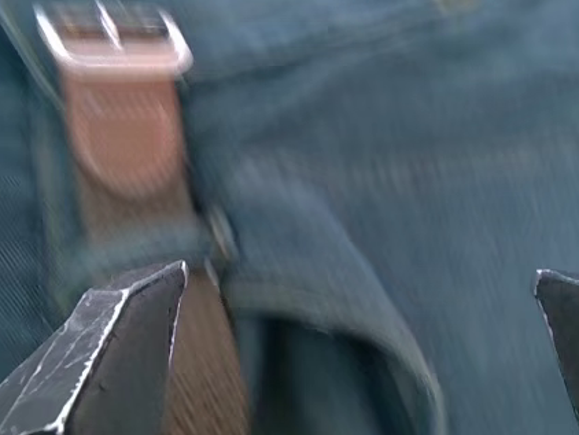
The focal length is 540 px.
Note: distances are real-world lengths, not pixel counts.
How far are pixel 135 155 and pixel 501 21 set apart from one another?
157 mm

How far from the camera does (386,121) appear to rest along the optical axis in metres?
0.19

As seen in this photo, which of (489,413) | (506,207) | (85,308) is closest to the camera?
(85,308)

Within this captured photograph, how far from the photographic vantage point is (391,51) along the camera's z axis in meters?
0.21

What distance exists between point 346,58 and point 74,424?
0.17 m

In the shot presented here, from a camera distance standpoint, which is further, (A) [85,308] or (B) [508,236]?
(B) [508,236]

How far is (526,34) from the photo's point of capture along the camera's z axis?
20.8 cm

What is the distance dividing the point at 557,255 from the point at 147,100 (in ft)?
0.44

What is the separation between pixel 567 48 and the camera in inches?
8.05

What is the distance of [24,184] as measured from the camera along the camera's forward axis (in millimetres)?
154

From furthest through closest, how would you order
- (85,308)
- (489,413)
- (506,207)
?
(506,207) > (489,413) > (85,308)

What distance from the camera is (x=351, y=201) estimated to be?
172mm

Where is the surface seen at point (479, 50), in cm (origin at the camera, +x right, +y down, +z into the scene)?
(7.5, -6.6, 20.7)

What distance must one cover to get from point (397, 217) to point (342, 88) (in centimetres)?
5.4

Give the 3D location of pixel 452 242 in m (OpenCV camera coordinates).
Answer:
(0.051, 0.008, 0.167)

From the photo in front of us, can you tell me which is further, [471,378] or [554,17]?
[554,17]

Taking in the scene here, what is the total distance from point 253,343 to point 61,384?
0.08m

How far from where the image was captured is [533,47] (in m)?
0.20

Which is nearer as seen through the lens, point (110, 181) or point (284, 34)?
point (110, 181)

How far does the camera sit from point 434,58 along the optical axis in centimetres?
20.5

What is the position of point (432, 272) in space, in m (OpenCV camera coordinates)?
(0.044, 0.017, 0.161)

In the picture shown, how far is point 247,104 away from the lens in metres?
0.18

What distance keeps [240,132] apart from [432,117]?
69mm
